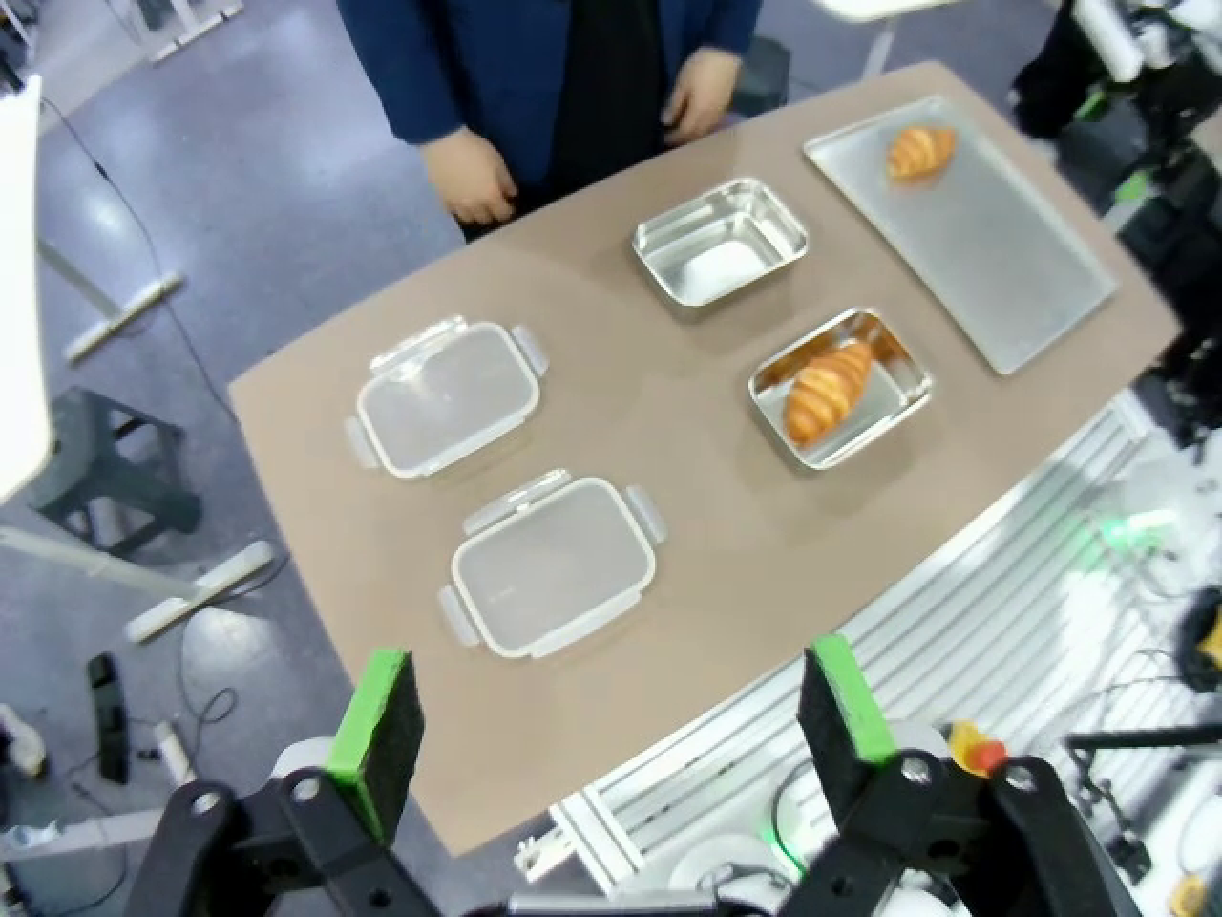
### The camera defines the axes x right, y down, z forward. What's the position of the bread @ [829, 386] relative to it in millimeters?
(228, -85, 694)

